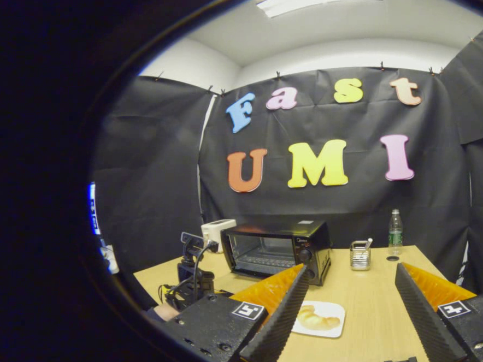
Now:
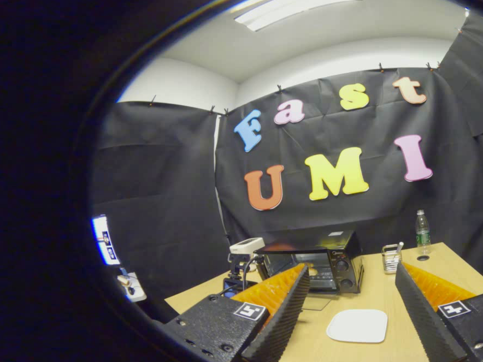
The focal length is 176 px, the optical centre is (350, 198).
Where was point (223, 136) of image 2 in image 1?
[215, 115]
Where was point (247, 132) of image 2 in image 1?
[238, 114]
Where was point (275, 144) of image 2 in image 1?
[262, 129]
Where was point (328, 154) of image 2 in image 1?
[312, 144]
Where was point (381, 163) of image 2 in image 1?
[363, 159]
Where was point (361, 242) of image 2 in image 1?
[332, 235]
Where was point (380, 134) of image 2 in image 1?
[368, 130]
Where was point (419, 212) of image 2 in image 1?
[394, 212]
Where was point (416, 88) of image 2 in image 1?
[413, 89]
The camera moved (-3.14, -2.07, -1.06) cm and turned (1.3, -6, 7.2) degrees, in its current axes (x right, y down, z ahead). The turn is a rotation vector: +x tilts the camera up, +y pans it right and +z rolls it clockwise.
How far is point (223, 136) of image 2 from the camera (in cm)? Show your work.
In image 1: (215, 115)
Lens distortion: too large to triangulate
Depth by eye: about 117.3 cm
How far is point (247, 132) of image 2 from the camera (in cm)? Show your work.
In image 1: (238, 114)
Lens distortion: too large to triangulate
Depth by eye: about 115.4 cm
